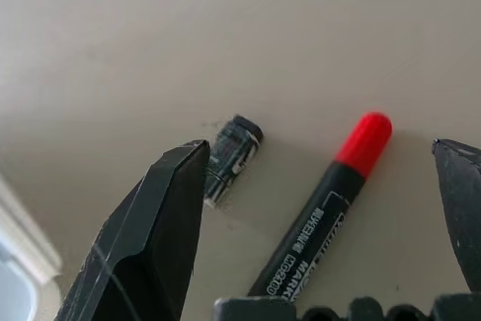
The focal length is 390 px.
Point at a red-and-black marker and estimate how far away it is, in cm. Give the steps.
Location: (283, 276)
Edge pixels: (309, 200), (342, 222)
Apparent size = √((342 - 309)² + (222 - 200)²) = 40 px
Real size ≈ 1.7 cm
Distance = focal length × real size / apparent size = 390 × 1.7 / 40 = 16.6 cm
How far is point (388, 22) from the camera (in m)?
0.220
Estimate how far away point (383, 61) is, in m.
0.210
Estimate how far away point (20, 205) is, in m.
0.208
